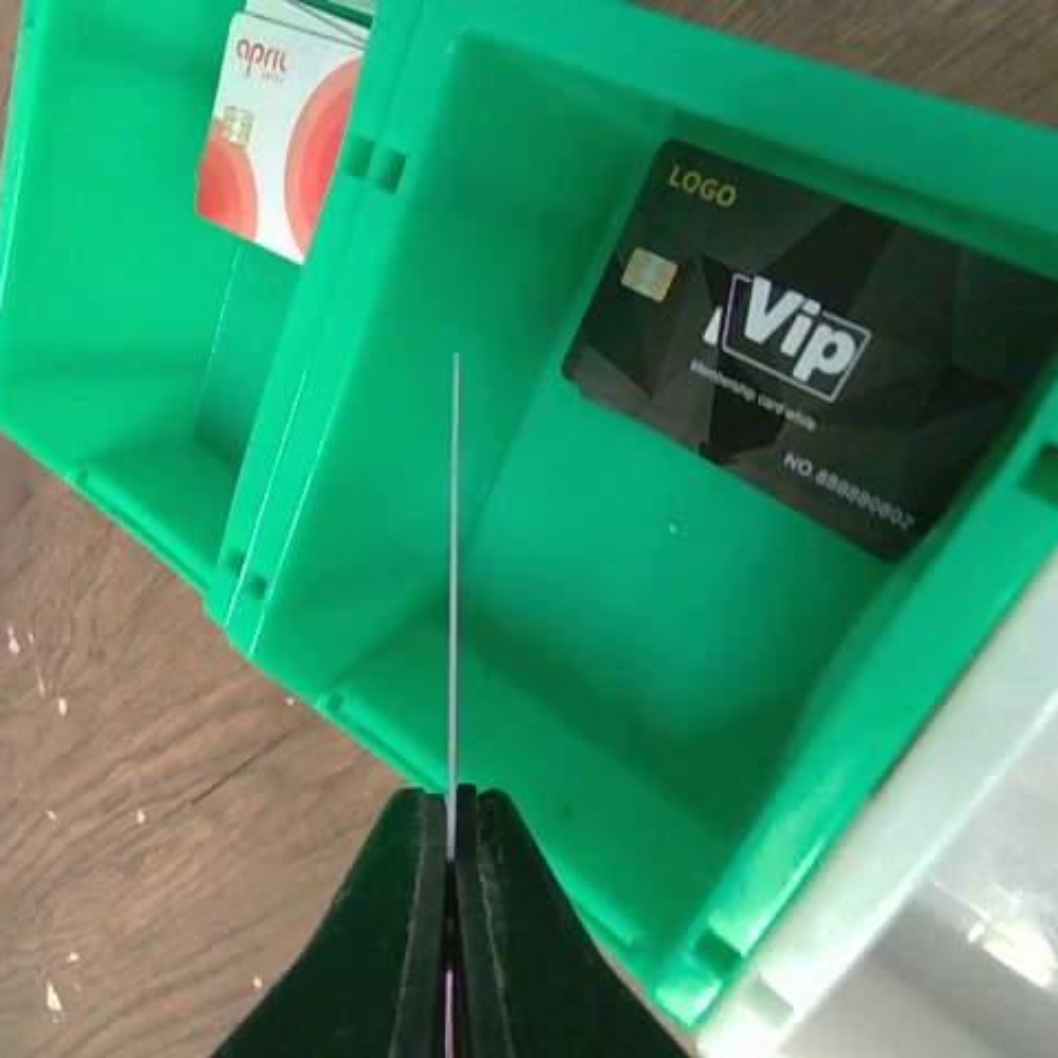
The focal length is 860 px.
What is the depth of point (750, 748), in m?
0.208
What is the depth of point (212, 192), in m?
0.243
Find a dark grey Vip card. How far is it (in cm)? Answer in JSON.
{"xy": [840, 353], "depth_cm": 17.0}
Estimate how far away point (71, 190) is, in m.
0.231
